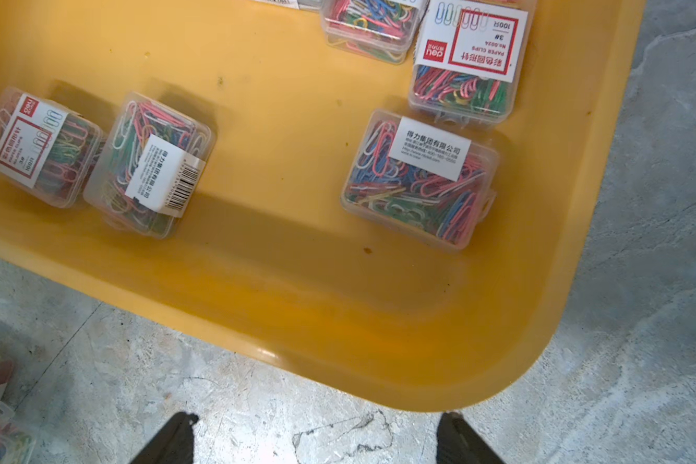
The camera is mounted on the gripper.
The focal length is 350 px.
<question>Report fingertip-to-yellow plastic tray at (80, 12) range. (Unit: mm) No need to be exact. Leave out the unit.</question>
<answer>289</answer>
